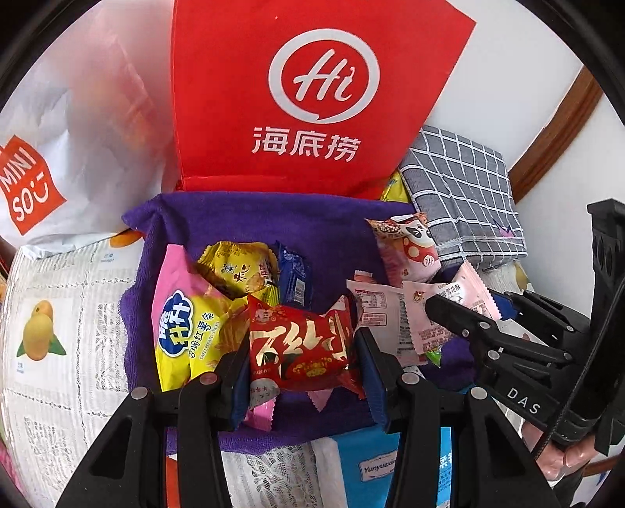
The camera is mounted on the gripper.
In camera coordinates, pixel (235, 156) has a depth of 184 mm.
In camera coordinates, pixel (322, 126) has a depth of 172 mm.
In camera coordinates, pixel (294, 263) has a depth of 180 mm.
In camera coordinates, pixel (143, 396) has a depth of 60 mm.
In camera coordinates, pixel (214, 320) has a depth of 119 mm.
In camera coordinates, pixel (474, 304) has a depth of 136 mm.
